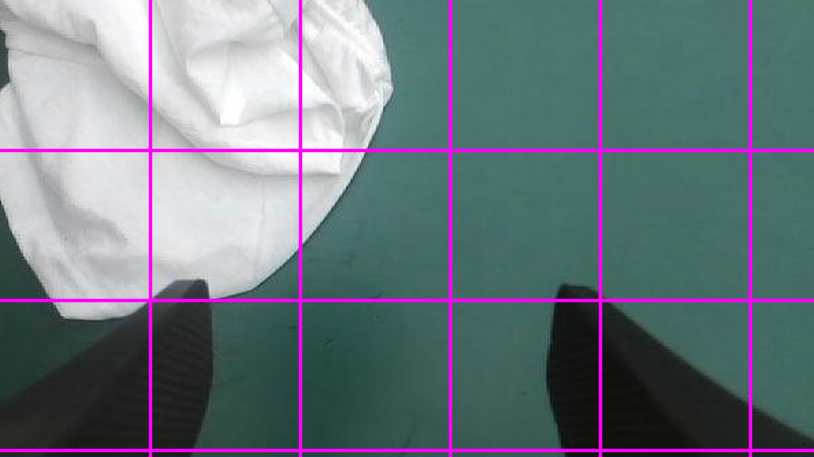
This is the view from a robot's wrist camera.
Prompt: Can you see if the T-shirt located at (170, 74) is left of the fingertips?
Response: Yes.

